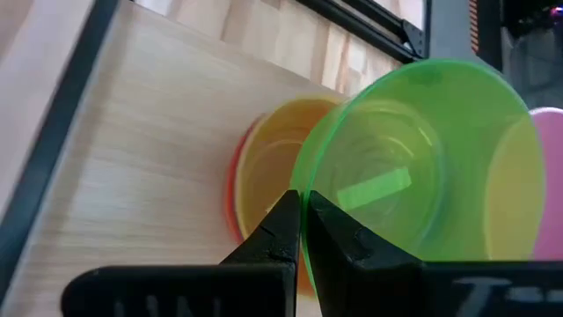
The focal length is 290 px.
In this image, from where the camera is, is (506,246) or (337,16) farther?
(337,16)

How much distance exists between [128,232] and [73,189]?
38mm

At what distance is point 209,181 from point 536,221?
18.3 centimetres

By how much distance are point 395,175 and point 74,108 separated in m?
0.169

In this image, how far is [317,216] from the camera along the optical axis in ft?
0.277

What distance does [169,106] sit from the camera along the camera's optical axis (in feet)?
0.625

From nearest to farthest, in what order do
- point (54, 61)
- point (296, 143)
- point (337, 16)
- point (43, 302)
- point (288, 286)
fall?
1. point (288, 286)
2. point (43, 302)
3. point (296, 143)
4. point (54, 61)
5. point (337, 16)

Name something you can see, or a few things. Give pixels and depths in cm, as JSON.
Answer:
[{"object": "shelf", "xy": [132, 132], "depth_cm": 17.7}, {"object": "yellow bowl", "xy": [263, 167], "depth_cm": 19.9}]

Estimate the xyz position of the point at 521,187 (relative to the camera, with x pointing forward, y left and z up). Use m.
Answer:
(0.148, -0.126, -0.015)

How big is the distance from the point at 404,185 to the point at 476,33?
10.139ft

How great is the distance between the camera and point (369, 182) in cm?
15.7

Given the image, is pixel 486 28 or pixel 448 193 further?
pixel 486 28

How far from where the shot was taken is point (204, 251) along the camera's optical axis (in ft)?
0.604

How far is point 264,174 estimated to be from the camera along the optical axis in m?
0.199

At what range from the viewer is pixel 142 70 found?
0.611 feet

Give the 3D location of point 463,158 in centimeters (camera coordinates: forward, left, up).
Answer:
(15.9, -10.3, 0.0)

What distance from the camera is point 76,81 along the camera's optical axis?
0.459 feet

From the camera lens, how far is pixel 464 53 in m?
2.353
